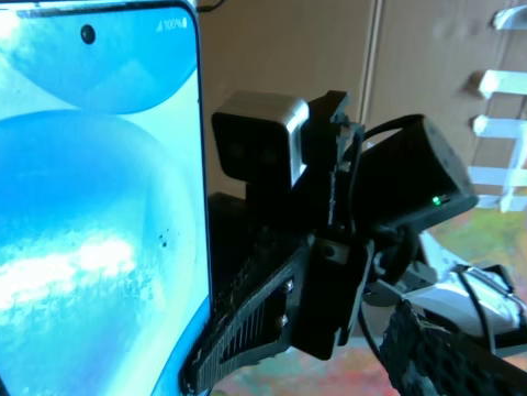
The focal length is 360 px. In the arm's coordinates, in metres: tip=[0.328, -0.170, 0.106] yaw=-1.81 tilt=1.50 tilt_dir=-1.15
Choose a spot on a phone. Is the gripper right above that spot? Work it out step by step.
Phone: pixel (37, 144)
Going straight down, the gripper lands at: (135, 323)
Error right in the image ≈ -0.042 m
Error up in the image ≈ 0.036 m
Image right, in the arm's axes = (cos(yaw), sin(yaw)) = (cos(-1.81), sin(-1.81)) = (-0.237, -0.972)
Image up, in the arm's axes = (-sin(yaw), cos(yaw)) = (0.972, -0.237)
Move = error right × image right + error up × image up = -0.042 × (-0.237, -0.972) + 0.036 × (0.972, -0.237) = (0.045, 0.032) m
Goal = tip + move = (0.328, -0.170) + (0.045, 0.032) = (0.373, -0.138) m
Distance to move = √(0.045² + 0.032²) = 0.055 m
Lined up (within 0.02 m)? 0.055 ≥ 0.02, so no
